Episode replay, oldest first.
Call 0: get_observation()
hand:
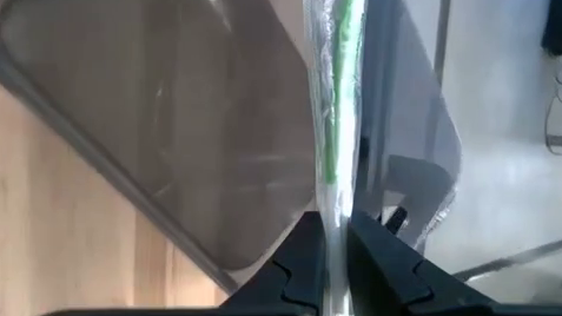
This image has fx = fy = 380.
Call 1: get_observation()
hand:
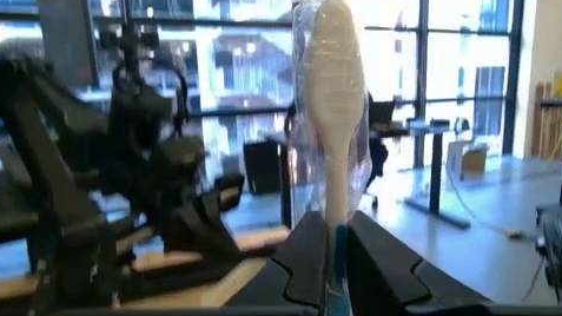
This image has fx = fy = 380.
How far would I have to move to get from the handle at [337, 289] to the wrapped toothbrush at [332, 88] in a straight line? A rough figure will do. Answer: 51 mm
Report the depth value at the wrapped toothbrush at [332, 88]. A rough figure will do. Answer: 97 mm
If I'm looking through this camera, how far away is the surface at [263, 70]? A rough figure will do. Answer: 3632 mm
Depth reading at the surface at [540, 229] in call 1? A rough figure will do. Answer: 2781 mm
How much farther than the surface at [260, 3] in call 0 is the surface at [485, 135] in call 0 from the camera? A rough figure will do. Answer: 1773 mm
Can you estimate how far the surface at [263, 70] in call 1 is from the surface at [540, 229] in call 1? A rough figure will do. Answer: 2681 mm
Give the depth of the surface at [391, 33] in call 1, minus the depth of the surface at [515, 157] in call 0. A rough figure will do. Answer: 1715 mm
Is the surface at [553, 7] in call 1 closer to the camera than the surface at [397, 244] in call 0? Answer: No
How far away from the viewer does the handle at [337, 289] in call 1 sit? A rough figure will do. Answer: 95 mm
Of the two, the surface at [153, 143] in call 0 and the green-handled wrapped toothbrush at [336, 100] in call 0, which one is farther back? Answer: The surface at [153, 143] in call 0
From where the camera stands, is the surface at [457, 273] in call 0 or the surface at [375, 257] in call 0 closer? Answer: The surface at [375, 257] in call 0
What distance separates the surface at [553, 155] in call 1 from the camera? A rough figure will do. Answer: 4638 mm
